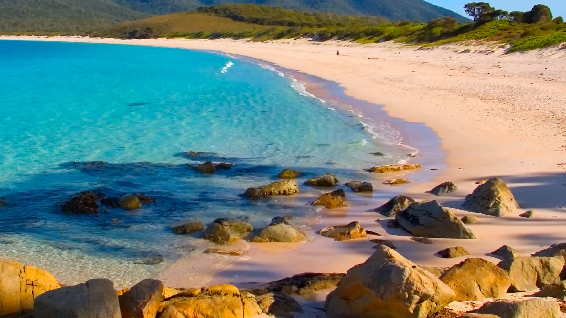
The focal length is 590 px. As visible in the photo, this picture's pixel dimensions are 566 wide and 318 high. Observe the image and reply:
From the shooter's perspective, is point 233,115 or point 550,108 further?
point 233,115

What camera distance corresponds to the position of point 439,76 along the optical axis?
3340 cm

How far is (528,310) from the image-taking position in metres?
6.21

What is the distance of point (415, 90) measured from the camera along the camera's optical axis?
28755 millimetres

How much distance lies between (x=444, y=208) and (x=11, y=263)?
6.59m

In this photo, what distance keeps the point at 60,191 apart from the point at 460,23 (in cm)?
5319

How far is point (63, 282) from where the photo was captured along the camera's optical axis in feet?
27.3

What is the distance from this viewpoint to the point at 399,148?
57.2 feet

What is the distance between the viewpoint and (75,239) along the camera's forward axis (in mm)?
10173

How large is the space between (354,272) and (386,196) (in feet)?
19.6

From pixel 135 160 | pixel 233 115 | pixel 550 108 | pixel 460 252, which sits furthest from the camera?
pixel 233 115

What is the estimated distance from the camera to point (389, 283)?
6373 millimetres

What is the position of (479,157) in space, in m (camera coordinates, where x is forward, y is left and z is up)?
(15.28, -5.00, 0.05)

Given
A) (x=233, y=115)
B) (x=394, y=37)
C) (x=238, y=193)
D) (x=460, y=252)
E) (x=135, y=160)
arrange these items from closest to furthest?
(x=460, y=252) → (x=238, y=193) → (x=135, y=160) → (x=233, y=115) → (x=394, y=37)

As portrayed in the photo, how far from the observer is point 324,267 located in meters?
8.73

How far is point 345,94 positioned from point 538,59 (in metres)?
13.1

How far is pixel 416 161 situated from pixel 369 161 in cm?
122

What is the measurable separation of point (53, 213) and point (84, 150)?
6.38 m

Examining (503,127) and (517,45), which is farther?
(517,45)

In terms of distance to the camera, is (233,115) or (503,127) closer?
(503,127)

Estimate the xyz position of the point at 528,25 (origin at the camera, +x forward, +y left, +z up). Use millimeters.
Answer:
(48398, -20064, 10982)

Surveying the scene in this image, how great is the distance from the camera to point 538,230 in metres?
9.95

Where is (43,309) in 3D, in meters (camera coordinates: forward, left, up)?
(6.06, 2.46, -1.55)
